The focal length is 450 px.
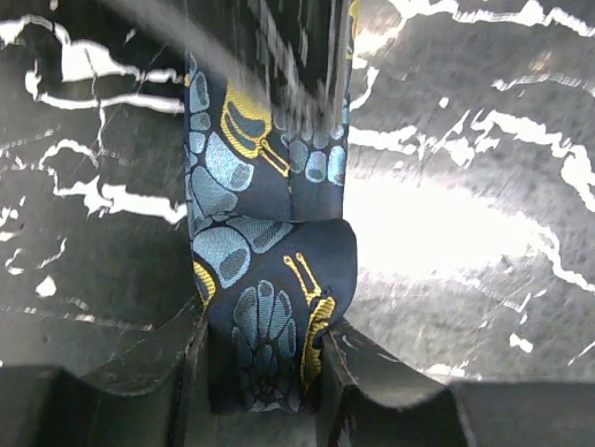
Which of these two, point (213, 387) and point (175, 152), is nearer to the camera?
point (213, 387)

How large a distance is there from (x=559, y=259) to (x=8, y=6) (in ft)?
0.69

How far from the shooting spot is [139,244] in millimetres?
153

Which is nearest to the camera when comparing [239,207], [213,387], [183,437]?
[183,437]

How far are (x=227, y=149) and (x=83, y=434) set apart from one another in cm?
9.9

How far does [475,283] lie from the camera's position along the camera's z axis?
157mm

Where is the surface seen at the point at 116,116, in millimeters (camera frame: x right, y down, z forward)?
(-63, -37, 154)

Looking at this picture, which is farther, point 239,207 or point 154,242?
point 154,242

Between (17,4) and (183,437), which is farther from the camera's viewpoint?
(17,4)

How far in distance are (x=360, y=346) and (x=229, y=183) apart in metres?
0.06

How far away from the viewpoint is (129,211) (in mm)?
153

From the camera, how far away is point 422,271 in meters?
0.16

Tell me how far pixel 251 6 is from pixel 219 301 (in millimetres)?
64

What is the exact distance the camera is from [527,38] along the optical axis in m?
0.16

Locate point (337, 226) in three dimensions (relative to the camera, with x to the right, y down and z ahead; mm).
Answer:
(10, 1, 115)

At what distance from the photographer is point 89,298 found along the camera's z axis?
15.1 centimetres

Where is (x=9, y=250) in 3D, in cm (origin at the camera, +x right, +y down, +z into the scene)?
(-10.1, 0.9, 15.1)

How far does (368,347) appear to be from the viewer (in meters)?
0.10

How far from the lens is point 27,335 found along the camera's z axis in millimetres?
150

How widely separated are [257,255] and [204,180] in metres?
0.04

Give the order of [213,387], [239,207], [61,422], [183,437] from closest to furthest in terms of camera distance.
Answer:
1. [61,422]
2. [183,437]
3. [213,387]
4. [239,207]

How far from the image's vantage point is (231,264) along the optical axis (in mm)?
107

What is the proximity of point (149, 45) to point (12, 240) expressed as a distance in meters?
0.08
